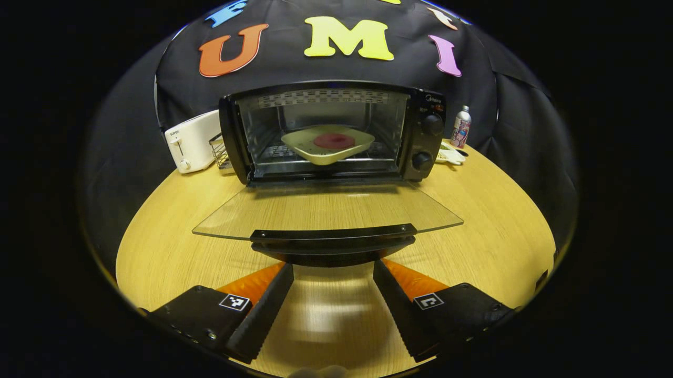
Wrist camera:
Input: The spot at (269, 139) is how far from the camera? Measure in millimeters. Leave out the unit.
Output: 302
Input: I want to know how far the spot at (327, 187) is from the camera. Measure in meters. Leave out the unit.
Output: 0.275
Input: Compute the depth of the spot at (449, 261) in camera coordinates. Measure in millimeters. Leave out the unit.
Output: 155
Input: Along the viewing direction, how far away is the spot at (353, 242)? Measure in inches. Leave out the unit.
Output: 4.2
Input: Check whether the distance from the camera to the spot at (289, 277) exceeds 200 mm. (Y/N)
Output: N
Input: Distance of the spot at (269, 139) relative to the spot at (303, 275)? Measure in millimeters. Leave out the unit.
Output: 281
